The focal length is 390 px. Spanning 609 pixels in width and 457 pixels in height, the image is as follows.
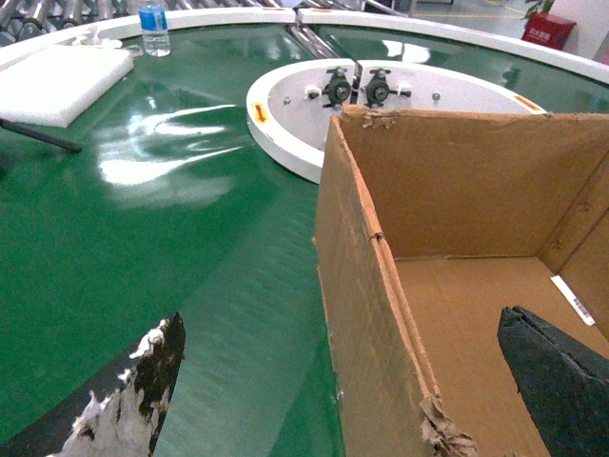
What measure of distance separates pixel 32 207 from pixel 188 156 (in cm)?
23.1

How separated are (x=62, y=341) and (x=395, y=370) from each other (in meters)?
0.343

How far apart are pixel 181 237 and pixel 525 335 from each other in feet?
1.497

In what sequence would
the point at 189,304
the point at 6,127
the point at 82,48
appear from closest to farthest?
the point at 189,304, the point at 6,127, the point at 82,48

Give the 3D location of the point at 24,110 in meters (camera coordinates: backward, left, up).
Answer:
(-0.652, 0.496, 0.217)

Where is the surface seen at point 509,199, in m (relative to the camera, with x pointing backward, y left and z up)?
(-0.437, -0.224, 0.043)

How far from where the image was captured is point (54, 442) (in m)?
0.060

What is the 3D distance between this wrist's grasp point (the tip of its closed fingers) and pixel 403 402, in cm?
9.4

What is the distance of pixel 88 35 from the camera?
906 mm

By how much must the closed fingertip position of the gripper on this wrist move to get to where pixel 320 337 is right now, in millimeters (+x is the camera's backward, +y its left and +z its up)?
(-298, 2, -82)

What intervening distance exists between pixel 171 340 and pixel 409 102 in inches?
41.13

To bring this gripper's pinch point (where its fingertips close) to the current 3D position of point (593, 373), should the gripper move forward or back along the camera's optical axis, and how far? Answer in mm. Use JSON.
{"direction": "back", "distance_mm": 24}

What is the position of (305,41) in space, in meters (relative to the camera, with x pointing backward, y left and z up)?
(-1.178, 0.024, 0.606)

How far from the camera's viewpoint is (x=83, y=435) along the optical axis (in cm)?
6.2

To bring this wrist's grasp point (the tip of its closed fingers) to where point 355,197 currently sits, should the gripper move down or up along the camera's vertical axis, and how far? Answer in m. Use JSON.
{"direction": "up", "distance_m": 0.050}

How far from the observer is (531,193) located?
436 mm

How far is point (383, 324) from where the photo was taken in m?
0.202

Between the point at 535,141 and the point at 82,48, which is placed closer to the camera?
the point at 535,141

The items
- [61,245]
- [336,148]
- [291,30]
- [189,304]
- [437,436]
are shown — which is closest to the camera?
[437,436]

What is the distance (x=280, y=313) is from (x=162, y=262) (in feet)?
0.526

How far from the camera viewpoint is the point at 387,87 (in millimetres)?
989

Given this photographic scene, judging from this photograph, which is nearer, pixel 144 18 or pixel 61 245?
pixel 61 245

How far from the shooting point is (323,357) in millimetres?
382

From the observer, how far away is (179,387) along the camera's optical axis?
34.7 cm

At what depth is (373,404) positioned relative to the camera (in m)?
0.221

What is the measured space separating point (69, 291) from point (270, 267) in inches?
8.70
